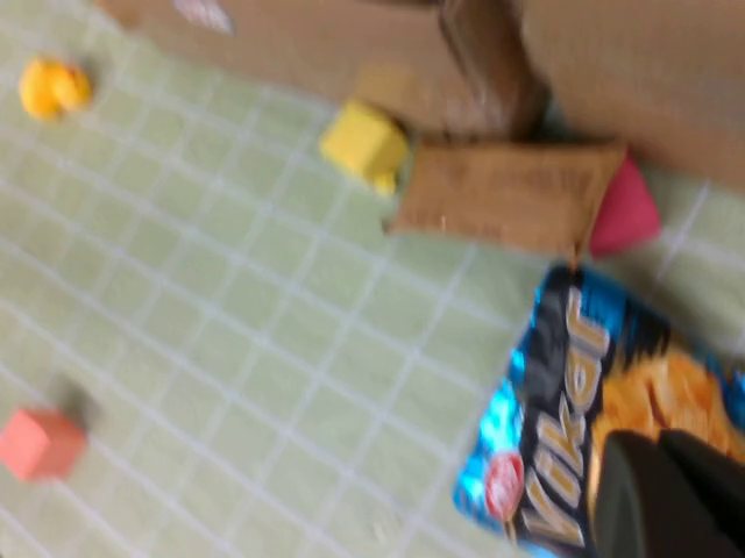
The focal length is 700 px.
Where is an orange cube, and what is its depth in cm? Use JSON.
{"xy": [41, 442], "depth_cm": 47.8}
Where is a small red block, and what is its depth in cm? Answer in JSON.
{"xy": [623, 222], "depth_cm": 37.0}
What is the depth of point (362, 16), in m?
0.307
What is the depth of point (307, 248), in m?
0.461
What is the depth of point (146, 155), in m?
0.537
